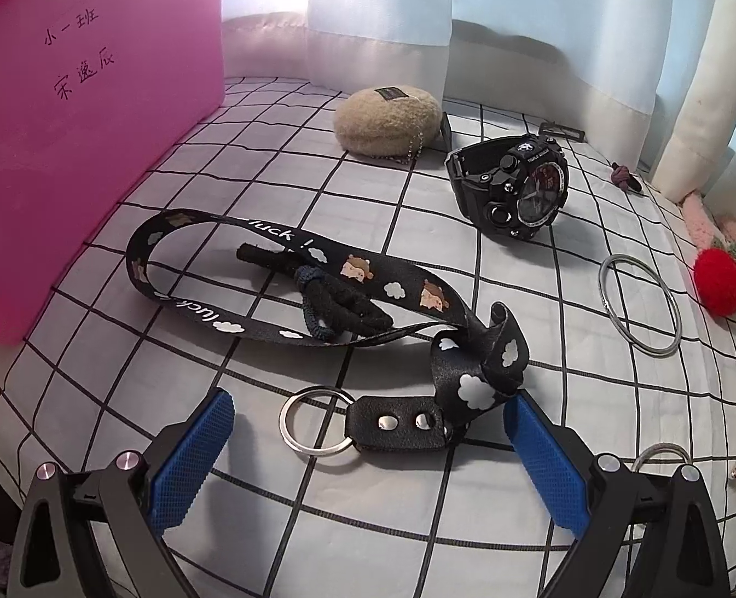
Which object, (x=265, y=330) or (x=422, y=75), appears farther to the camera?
(x=422, y=75)

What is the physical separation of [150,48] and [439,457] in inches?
11.38

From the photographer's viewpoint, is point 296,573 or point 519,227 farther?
point 519,227

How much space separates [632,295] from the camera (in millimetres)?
157

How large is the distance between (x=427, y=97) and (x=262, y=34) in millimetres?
251

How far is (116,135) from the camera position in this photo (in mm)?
154

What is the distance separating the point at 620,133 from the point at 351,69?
267 mm

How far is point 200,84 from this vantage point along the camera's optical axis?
0.222 m

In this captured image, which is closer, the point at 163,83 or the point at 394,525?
the point at 394,525

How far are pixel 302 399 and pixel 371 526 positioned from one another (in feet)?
0.175

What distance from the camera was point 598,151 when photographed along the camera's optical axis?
26.2 cm

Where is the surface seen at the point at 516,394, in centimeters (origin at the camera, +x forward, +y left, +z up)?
(10.3, -5.0, -3.2)

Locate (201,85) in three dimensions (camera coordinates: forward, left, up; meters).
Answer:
(0.225, 0.147, 0.188)

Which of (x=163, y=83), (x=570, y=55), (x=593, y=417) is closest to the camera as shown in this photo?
(x=593, y=417)

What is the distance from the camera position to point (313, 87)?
0.303m

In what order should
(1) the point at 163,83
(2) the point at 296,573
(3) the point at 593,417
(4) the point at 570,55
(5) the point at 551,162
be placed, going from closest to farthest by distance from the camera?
(2) the point at 296,573, (3) the point at 593,417, (5) the point at 551,162, (1) the point at 163,83, (4) the point at 570,55

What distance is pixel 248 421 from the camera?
11.4cm

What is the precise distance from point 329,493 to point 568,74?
39.2cm

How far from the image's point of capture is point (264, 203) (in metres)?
0.183

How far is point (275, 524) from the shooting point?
9.2 cm

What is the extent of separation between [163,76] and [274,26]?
0.601ft

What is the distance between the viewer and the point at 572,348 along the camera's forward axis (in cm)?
13.6

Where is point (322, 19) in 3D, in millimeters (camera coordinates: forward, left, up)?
(232, 44, 263)
